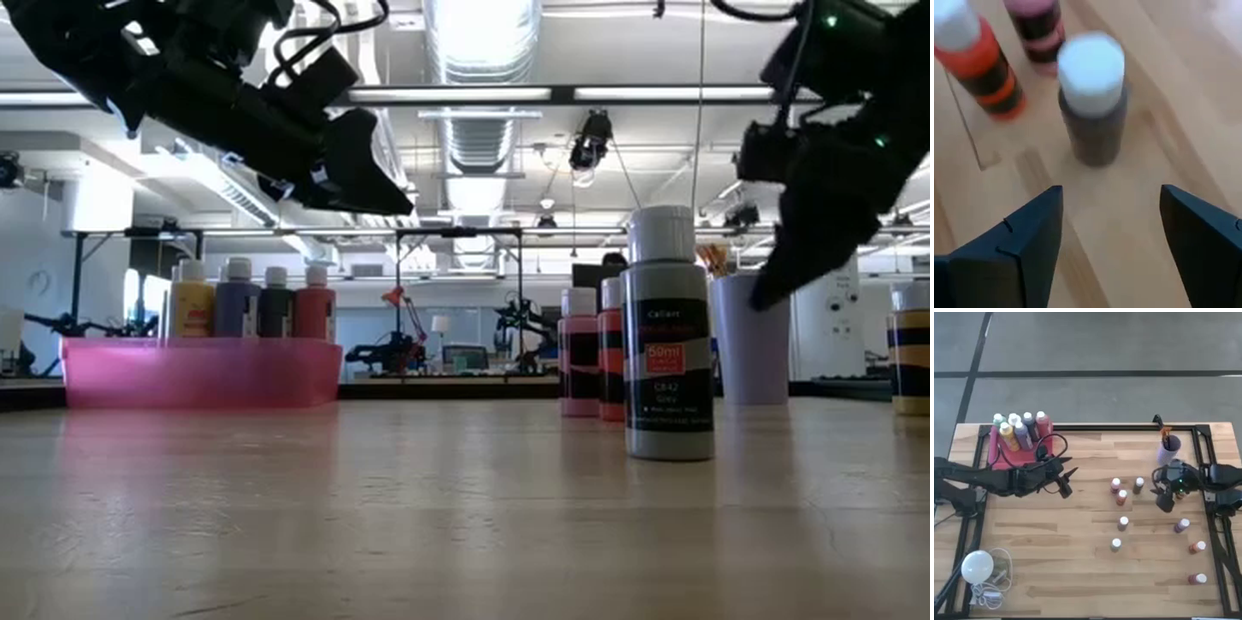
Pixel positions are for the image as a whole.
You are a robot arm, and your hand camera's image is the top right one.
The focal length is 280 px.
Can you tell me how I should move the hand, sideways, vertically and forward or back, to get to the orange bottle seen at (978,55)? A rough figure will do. Left by 70 millimetres / up by 52 millimetres / forward by 57 millimetres.
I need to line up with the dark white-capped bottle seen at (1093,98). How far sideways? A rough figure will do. Left by 10 millimetres.
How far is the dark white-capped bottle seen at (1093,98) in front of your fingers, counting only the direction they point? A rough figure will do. 12 millimetres.
